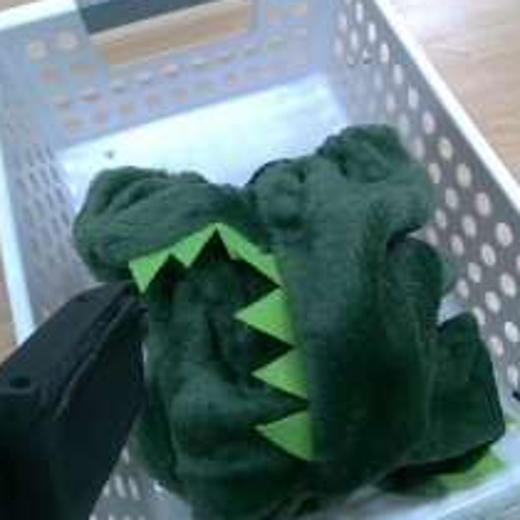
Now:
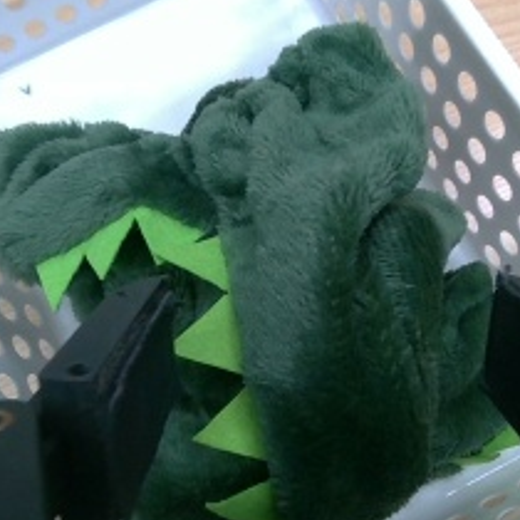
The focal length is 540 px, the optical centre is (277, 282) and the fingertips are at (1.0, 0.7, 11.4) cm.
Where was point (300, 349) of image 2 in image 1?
[343, 302]
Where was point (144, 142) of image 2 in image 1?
[218, 186]
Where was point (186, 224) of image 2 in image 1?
[251, 241]
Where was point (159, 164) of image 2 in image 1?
[234, 198]
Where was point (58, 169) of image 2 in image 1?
[155, 194]
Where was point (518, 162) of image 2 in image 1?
[500, 231]
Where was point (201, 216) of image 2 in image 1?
[261, 238]
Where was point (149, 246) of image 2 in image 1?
[227, 247]
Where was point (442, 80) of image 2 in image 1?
[444, 172]
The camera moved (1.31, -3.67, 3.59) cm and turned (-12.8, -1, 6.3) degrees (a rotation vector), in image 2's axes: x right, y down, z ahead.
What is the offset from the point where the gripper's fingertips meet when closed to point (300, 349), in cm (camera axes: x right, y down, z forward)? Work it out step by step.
Match in image 1: (343, 302)
Lens distortion: small
With the camera's turn undone = (343, 302) rotated by (12.8, 1, -6.3) degrees = (349, 172)
Shift in y = 172 - 349 = -177 px
Pixels from centre = 172 - 282 = -110 px
Depth = (focal length * move down - pixels from centre * move ahead) / shift = (540 * (-3.67) - (-110) * 3.59) / (-177) = (-1981.8 - (-394.9)) / (-177) = -1586.9 / (-177) = 9.0 cm
Right of the camera = (x - centre x) * depth / focal length = (300 - 277) * 9.0 / 540 = 0.4 cm
Down from the camera = (y - centre y) * depth / focal length = (349 - 282) * 9.0 / 540 = 1.1 cm
Offset = (right, down, depth) - fingertips = (0.4, 1.1, 9.0) - (1.0, 0.7, 11.4) = (-0.6, 0.4, -2.4) cm
Between the fingers? yes
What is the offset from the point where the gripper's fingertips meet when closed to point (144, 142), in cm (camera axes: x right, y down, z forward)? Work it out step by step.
Match in image 1: (218, 186)
Lens distortion: small
With the camera's turn undone = (218, 186) rotated by (12.8, 1, -6.3) degrees = (206, 62)
Shift in y = 62 - 142 = -80 px
Pixels from centre = 62 - 282 = -220 px
Depth = (focal length * move down - pixels from centre * move ahead) / shift = (540 * (-3.67) - (-220) * 3.59) / (-80) = (-1981.8 - (-789.8)) / (-80) = -1192 / (-80) = 14.9 cm
Right of the camera = (x - centre x) * depth / focal length = (144 - 277) * 14.9 / 540 = -3.7 cm
Down from the camera = (y - centre y) * depth / focal length = (142 - 282) * 14.9 / 540 = -3.9 cm
Offset = (right, down, depth) - fingertips = (-3.7, -3.9, 14.9) - (1.0, 0.7, 11.4) = (-4.7, -4.6, 3.5) cm
Between the fingers? no
